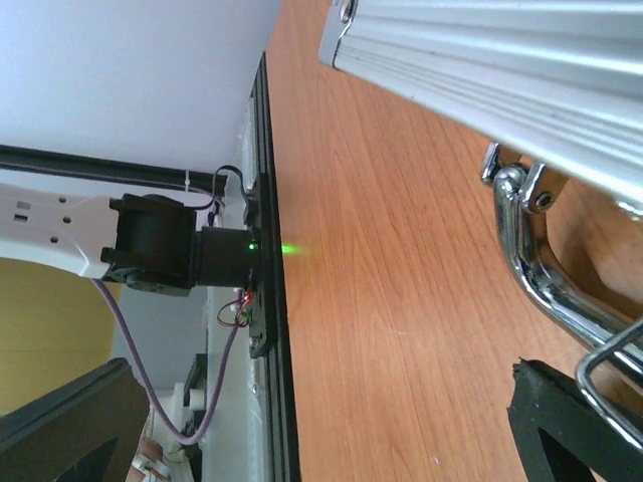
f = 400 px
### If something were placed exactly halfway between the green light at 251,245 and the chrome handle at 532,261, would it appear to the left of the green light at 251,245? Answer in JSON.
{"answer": "no"}

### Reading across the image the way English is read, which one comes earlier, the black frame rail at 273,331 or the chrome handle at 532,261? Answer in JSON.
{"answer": "the black frame rail"}

